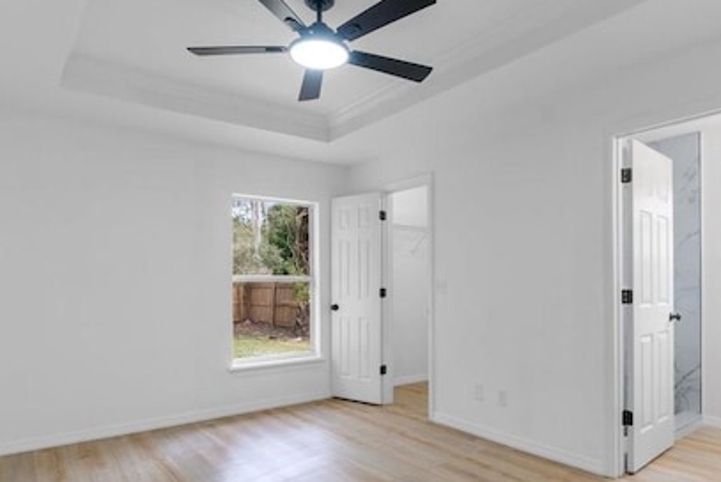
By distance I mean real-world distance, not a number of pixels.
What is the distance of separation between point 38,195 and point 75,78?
101 cm

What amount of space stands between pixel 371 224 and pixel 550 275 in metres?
2.08

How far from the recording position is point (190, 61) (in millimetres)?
3500

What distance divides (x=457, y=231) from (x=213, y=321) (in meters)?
2.36

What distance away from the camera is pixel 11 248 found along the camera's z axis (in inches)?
148

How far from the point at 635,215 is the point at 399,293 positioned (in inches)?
140

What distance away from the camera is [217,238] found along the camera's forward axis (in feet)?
15.2

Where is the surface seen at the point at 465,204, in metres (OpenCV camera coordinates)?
(0.88, -0.29, 4.11)

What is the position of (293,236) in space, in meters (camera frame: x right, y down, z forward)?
(-0.71, -0.03, 5.34)

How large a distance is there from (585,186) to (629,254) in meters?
0.52

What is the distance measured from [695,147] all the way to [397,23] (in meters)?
3.18

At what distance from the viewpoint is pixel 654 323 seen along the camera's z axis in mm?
3317

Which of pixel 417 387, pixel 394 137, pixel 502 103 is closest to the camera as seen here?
pixel 502 103

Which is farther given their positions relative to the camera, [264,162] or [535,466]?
[264,162]

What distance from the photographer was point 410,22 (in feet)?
9.58

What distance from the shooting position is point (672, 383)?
3.51m

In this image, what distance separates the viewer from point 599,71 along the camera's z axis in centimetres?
307

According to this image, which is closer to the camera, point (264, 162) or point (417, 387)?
point (264, 162)

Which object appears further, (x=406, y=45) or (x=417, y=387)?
(x=417, y=387)

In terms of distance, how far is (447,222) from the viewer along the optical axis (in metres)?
4.27

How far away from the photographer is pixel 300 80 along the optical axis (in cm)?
378

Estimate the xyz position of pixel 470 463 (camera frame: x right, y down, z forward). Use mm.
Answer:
(760, 1530, 3231)

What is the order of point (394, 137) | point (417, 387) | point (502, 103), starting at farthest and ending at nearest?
point (417, 387)
point (394, 137)
point (502, 103)
